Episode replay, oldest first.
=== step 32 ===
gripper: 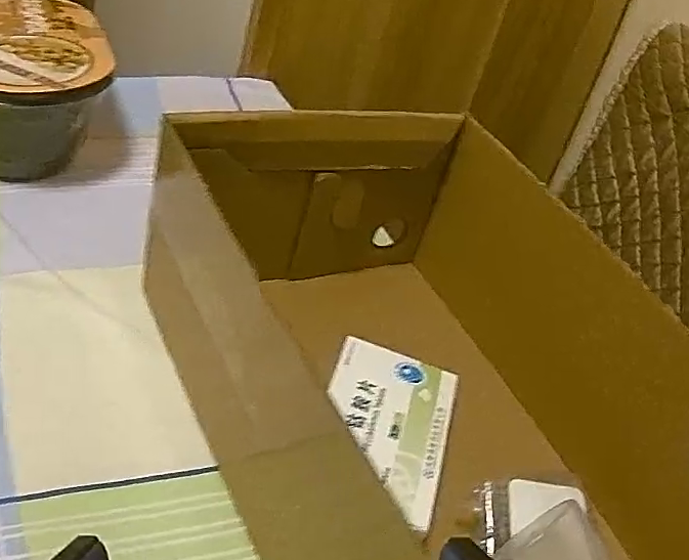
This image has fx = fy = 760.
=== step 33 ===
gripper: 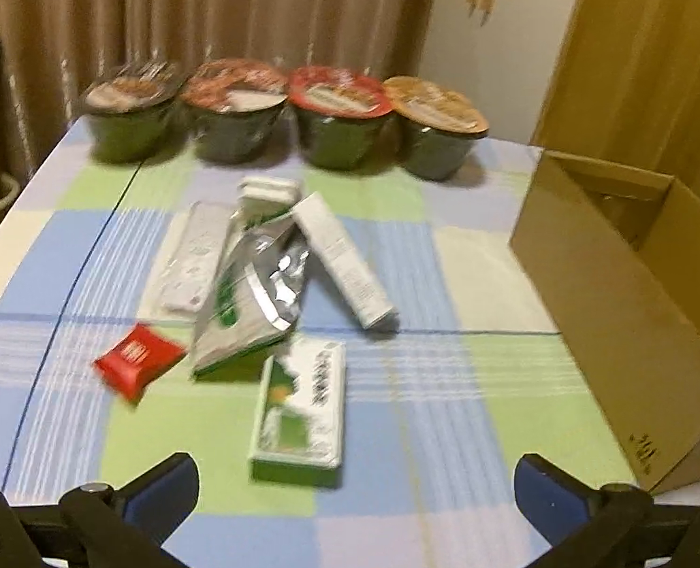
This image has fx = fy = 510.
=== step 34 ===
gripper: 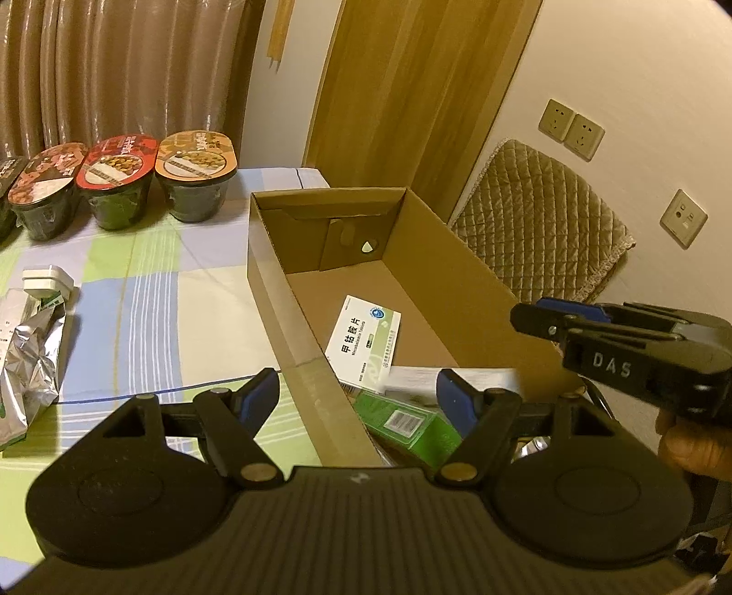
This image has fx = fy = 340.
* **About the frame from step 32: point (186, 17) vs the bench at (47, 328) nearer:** the bench at (47, 328)
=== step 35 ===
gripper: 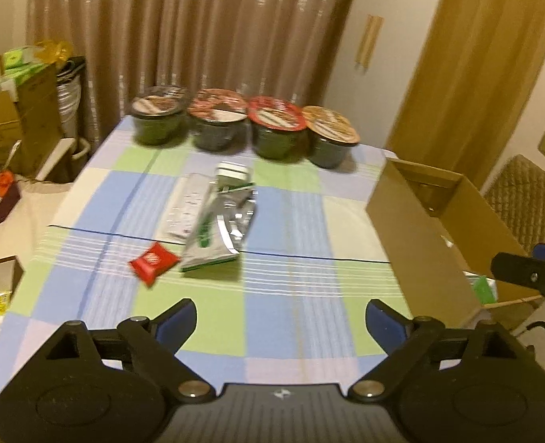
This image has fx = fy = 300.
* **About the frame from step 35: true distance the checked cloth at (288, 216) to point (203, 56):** 1.237 metres
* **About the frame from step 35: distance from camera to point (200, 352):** 0.320 metres
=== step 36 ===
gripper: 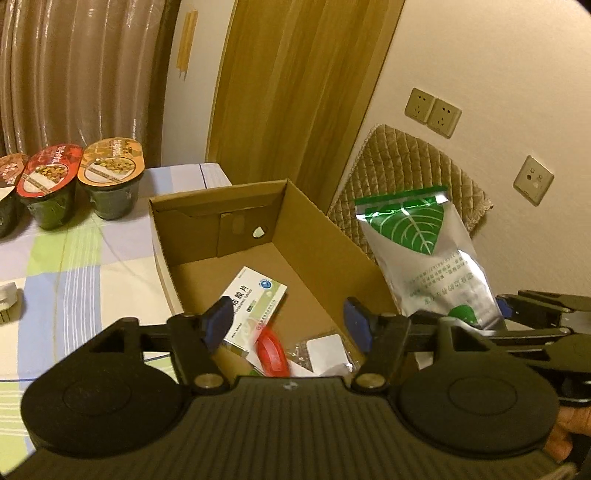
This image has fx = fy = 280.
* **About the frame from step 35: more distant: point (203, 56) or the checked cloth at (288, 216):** point (203, 56)
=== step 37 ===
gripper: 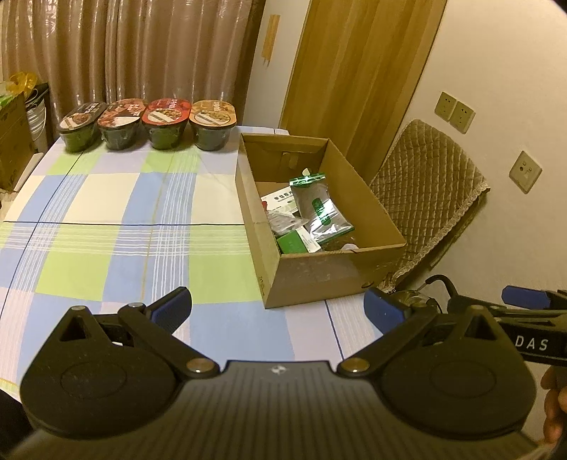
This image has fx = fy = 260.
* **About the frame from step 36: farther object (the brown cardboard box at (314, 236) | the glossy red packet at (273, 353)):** the brown cardboard box
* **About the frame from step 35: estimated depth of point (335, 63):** 1.346 metres
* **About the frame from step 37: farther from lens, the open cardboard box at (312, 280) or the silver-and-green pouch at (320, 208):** the silver-and-green pouch
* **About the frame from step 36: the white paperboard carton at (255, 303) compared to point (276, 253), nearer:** the white paperboard carton at (255, 303)
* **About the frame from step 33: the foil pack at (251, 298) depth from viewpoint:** 0.377 metres
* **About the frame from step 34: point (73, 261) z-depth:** 0.358 metres
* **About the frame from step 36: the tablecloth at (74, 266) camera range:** 0.332 metres
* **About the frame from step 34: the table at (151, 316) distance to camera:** 0.347 metres
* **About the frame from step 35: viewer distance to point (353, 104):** 1.124 metres
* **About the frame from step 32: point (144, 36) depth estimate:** 1.094 metres
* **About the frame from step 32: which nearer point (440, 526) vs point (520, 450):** point (440, 526)
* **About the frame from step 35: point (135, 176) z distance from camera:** 0.534 metres
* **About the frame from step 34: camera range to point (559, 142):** 0.651 metres
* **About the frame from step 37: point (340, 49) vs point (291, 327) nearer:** point (291, 327)
